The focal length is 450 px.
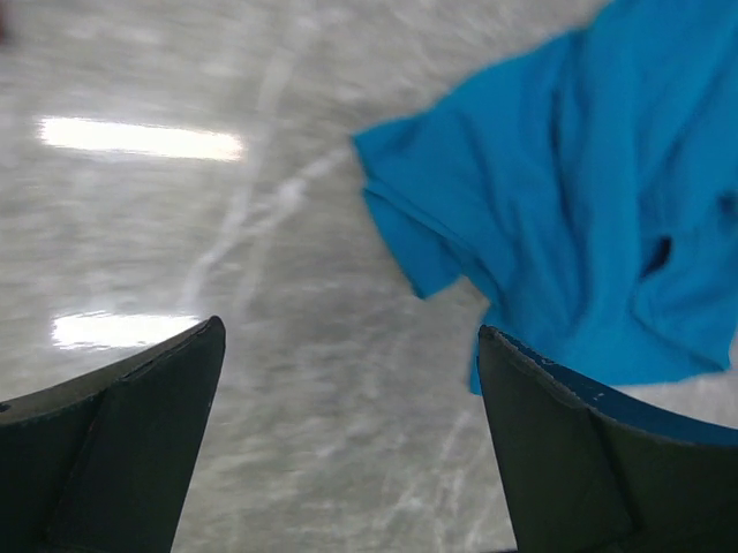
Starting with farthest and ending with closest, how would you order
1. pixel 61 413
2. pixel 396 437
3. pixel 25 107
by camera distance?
pixel 396 437 → pixel 25 107 → pixel 61 413

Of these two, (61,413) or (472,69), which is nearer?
(61,413)

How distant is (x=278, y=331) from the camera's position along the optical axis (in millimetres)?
280

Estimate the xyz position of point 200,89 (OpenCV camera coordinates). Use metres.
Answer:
(-0.092, -0.105, 0.247)

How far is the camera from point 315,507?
0.306 meters

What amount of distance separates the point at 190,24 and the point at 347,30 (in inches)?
3.40

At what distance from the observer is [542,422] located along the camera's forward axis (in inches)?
3.70

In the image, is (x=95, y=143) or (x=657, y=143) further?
(x=657, y=143)

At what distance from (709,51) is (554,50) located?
0.084 meters

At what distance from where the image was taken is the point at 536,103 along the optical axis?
0.268m

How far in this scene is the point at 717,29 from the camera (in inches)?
10.13

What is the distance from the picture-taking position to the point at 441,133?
0.863ft

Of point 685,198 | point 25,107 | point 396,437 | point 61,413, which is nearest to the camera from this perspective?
point 61,413

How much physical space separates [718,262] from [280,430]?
0.327 m

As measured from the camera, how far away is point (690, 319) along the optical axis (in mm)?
326

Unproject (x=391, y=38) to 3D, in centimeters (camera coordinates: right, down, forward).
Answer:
(1.4, -14.3, 26.7)

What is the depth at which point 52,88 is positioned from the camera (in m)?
0.231

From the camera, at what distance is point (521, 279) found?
0.897ft

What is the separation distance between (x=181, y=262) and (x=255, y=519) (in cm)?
17.6

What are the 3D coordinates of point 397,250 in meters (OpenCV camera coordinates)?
(0.018, -0.018, 0.277)

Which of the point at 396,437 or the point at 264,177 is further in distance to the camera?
the point at 396,437

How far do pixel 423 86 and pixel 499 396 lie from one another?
0.214 meters

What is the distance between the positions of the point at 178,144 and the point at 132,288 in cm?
8.6
